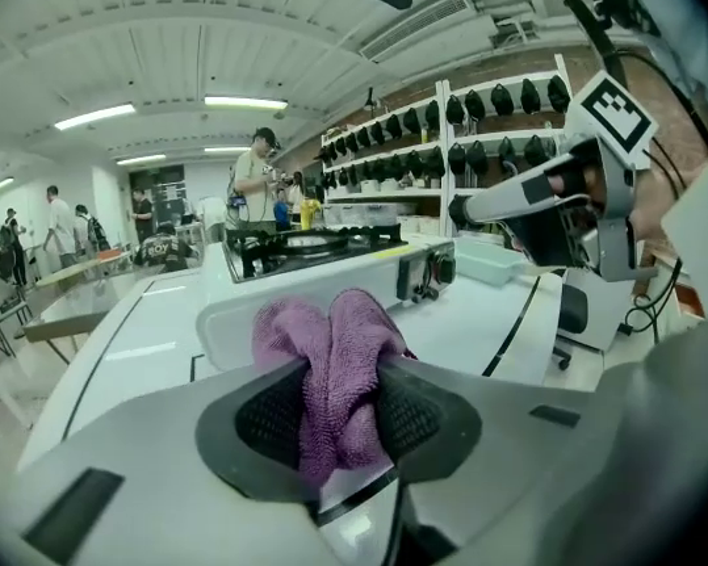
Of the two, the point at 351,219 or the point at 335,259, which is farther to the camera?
the point at 351,219

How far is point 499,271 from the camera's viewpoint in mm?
302

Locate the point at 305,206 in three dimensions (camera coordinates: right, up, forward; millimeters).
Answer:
(-121, 192, 463)

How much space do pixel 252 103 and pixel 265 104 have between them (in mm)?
206

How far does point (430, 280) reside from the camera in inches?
10.06

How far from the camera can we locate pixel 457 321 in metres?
0.235

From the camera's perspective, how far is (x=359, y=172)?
2297 mm

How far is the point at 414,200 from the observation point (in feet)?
7.871

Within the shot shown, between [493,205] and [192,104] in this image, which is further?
[192,104]

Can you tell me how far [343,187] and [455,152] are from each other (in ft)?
5.362

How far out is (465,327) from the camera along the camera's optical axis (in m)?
0.222

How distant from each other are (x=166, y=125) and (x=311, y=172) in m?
3.229

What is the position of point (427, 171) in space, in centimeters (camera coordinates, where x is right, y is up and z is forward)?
(71.4, 102.7, 164.3)

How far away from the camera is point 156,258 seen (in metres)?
1.248

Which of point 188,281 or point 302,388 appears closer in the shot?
point 302,388

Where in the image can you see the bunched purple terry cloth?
[330, 336]

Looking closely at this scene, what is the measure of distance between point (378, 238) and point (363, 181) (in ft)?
7.892

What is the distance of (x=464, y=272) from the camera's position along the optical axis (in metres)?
0.365
